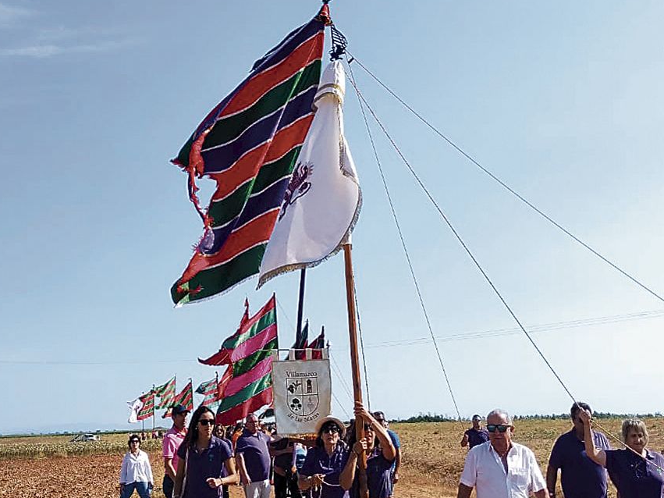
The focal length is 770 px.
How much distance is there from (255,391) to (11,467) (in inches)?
1380

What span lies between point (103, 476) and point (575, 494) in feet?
89.7

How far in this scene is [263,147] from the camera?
7250mm

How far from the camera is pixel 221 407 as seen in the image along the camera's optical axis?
11.9 meters

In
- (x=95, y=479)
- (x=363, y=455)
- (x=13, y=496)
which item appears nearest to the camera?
(x=363, y=455)

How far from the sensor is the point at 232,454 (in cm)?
700

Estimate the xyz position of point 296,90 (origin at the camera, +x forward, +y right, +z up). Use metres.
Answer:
(6.99, -0.32, 1.44)

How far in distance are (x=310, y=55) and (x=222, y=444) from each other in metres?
3.60

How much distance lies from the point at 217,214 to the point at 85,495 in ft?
59.6

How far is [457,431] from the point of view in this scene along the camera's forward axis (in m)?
57.9

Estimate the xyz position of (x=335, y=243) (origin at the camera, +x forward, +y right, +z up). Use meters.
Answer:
(5.98, 0.03, 0.04)

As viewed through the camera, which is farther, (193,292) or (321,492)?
(193,292)

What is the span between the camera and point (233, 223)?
24.0 feet

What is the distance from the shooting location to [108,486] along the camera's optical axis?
25.6 m

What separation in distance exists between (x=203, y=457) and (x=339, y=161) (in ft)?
9.54

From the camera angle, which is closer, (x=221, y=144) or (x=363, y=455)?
(x=363, y=455)

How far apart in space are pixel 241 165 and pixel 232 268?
1.06 metres

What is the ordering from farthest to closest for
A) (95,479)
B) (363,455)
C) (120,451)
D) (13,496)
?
1. (120,451)
2. (95,479)
3. (13,496)
4. (363,455)

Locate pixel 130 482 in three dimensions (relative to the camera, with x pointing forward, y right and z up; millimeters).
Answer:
(12422, -3282, -3806)

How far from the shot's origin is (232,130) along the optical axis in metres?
7.57

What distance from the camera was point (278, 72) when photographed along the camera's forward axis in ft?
23.5

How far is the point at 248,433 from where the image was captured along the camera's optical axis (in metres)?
10.3
